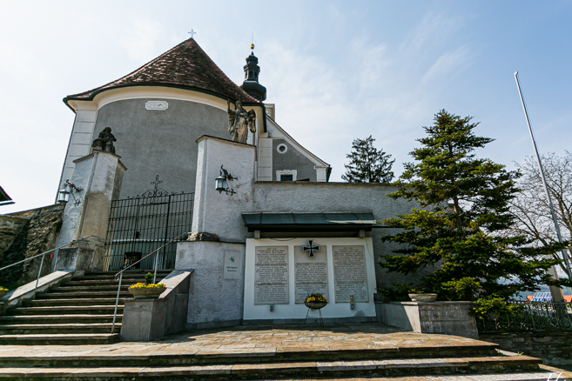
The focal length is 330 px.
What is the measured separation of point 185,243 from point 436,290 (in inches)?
277

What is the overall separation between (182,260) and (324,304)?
4170 millimetres

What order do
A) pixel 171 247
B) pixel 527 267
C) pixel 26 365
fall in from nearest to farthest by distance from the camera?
pixel 26 365 < pixel 527 267 < pixel 171 247

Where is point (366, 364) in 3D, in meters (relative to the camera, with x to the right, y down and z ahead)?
(1.25, 2.67, 5.06)

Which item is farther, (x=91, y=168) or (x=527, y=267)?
(x=91, y=168)

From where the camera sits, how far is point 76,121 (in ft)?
54.0

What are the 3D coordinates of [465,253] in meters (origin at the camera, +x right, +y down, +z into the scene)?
(4.62, 1.62, 8.32)

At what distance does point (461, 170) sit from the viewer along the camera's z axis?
9.35m

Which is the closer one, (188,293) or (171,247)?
(188,293)

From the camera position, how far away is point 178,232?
1178 cm

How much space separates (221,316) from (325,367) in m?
5.22

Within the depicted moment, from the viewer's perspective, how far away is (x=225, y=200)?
1069cm

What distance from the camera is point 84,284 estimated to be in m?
9.24

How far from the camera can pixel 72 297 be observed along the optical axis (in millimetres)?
8656

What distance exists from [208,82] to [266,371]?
14689 millimetres

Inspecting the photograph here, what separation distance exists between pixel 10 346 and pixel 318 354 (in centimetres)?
585

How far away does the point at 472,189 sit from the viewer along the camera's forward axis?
9356mm

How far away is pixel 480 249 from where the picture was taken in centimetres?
832

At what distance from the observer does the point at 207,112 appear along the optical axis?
1562cm

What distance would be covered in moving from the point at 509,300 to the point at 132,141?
14756mm

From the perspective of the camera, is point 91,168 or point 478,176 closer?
point 478,176

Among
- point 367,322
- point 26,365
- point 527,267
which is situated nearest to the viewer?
point 26,365

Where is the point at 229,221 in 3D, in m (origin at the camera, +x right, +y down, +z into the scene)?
(-1.78, 0.98, 10.59)
